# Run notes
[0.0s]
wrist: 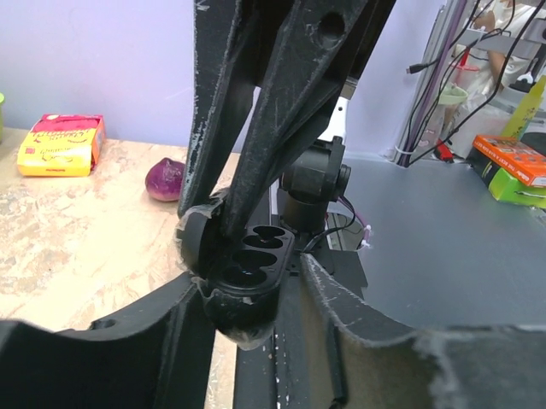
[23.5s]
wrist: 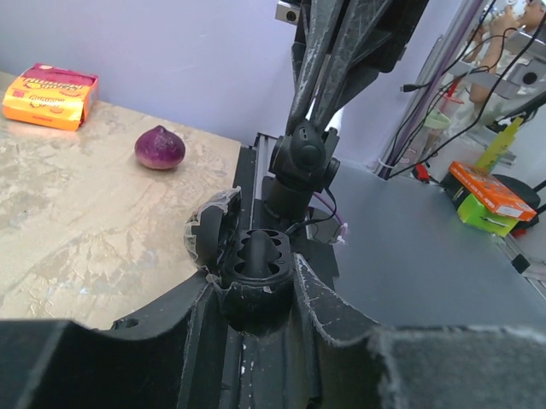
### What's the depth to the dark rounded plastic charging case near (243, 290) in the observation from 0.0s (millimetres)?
About 100 millimeters.

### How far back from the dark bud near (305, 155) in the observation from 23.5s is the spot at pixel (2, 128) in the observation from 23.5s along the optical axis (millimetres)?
352 millimeters, approximately.

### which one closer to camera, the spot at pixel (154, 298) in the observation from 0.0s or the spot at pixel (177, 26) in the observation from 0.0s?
Pretty sure it's the spot at pixel (154, 298) in the observation from 0.0s.

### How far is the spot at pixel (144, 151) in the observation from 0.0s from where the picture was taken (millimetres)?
Approximately 651 millimeters.

